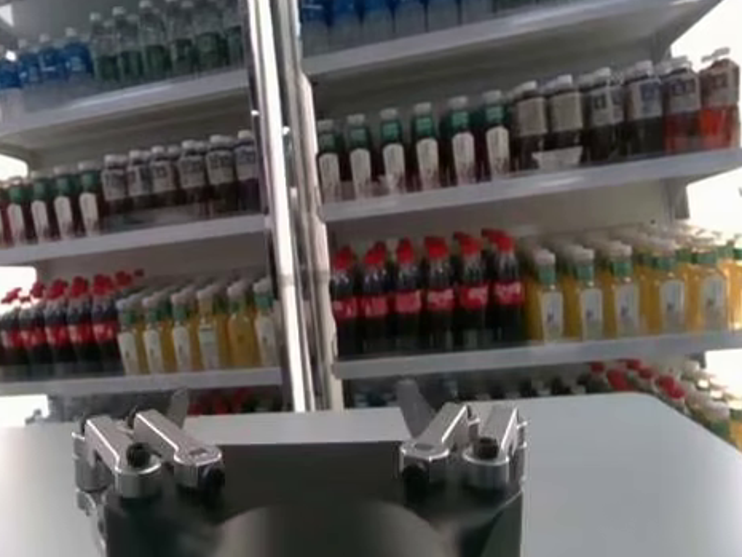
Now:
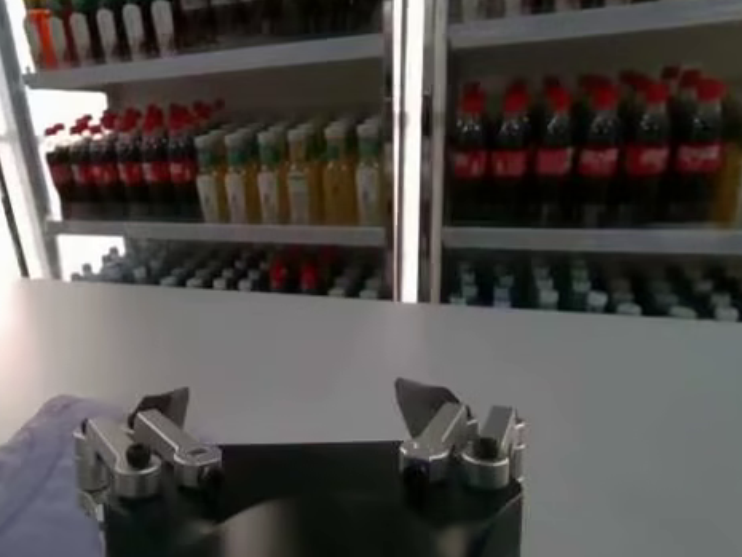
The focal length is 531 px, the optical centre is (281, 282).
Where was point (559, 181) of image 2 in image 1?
[417, 317]
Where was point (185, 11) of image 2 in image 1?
[108, 201]
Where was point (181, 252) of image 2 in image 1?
[104, 408]
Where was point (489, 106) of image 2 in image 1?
[357, 263]
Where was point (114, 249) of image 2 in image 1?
[37, 411]
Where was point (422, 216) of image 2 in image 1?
[310, 357]
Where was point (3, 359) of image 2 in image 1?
out of view
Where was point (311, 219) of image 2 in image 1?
[221, 365]
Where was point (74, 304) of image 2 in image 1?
[3, 442]
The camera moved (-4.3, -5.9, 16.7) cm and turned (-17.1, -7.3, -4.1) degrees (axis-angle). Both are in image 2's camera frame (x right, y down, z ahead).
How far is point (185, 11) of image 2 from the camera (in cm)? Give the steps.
Same point in image 1: (108, 201)
Lens distortion: small
Without the rotation = (108, 201) rotated by (17.1, 7.3, 4.1) degrees = (180, 20)
Shift in y = 20 - 11 = 9 px, too small to triangulate
Estimated depth ≈ 109.6 cm
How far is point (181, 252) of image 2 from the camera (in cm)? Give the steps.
Same point in image 1: (104, 408)
Lens distortion: small
Without the rotation = (104, 408) rotated by (17.1, 7.3, 4.1) degrees = (177, 236)
Shift in y = 236 - 252 = -16 px
Pixels from centre = 236 - 282 = -46 px
Depth = (focal length * move down - pixels from centre * move ahead) / shift = (531 * (-5.9) - (-46) * 16.7) / (-16) = (-3132.9 - (-768.2)) / (-16) = -2364.7 / (-16) = 147.8 cm
